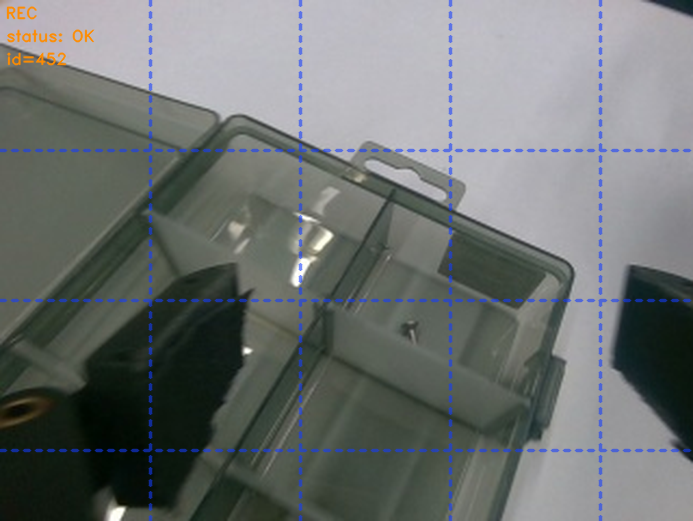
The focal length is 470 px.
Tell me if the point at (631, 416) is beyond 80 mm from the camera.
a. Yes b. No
a.
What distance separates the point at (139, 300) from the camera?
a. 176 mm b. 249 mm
a.
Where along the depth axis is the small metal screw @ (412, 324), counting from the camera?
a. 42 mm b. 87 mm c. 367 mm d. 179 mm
d.
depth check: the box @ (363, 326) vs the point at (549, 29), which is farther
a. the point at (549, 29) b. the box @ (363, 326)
a.
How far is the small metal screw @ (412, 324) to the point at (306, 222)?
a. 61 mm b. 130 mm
a.
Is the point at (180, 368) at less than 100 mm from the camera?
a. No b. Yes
b.
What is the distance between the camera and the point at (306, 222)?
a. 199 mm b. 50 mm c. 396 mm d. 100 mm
a.
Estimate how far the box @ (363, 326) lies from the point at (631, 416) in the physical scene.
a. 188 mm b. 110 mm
b.
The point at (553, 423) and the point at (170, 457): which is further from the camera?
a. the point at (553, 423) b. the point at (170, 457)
a.
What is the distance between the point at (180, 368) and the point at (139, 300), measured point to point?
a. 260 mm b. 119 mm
b.
